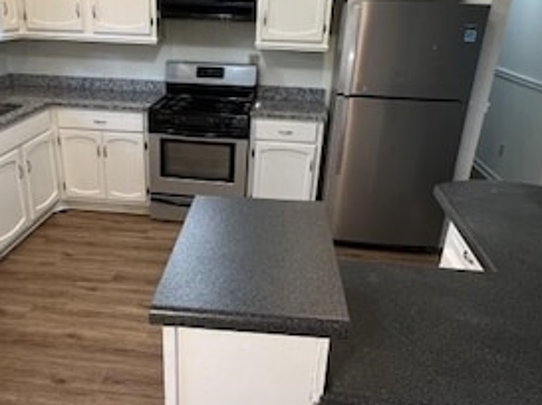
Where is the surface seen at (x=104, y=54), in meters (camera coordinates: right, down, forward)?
(-1.39, -1.20, 4.03)

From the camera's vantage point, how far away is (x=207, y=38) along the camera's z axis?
13.1 ft

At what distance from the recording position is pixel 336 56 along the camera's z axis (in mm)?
3902

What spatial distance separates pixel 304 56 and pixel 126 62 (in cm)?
144

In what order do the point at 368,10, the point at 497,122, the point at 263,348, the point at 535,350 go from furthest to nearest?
the point at 497,122, the point at 368,10, the point at 535,350, the point at 263,348

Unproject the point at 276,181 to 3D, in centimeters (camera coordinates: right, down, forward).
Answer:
(1, -14, 371)

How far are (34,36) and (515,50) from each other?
410cm

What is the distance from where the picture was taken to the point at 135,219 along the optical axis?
12.7 feet

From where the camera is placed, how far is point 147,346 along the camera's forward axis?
96.0 inches

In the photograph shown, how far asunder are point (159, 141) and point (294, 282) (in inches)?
107

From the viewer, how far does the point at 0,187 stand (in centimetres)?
296

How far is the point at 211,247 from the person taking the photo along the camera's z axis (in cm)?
120

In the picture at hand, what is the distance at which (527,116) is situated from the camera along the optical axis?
447 centimetres

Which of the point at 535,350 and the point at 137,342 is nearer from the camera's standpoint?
the point at 535,350

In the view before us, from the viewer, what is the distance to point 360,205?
3.59 meters

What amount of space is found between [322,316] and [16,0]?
3.60m

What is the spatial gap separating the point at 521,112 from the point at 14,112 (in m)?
4.04

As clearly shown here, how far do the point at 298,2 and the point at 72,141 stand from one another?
75.7 inches

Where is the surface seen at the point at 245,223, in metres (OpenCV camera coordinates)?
(-0.08, 0.06, 1.34)

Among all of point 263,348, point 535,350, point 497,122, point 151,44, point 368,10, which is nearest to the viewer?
point 263,348

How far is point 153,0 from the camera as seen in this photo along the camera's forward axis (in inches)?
141

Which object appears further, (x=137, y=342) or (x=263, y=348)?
(x=137, y=342)

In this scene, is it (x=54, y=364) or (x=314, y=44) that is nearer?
(x=54, y=364)
